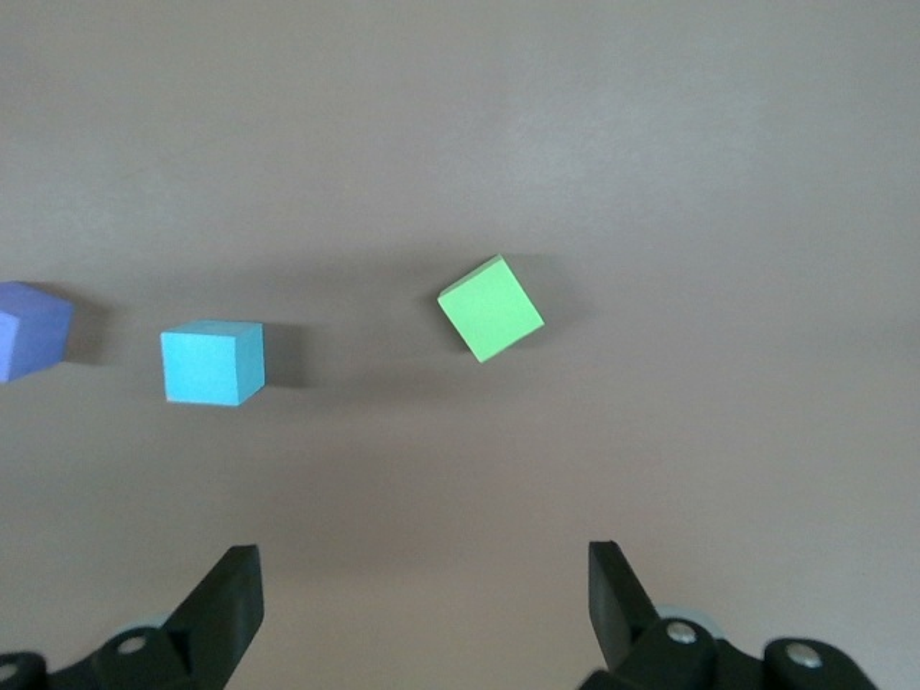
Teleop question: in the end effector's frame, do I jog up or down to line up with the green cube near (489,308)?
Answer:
up
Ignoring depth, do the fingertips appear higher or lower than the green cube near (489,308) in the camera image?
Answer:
lower
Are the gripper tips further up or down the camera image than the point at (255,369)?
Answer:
down
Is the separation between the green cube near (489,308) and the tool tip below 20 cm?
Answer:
no
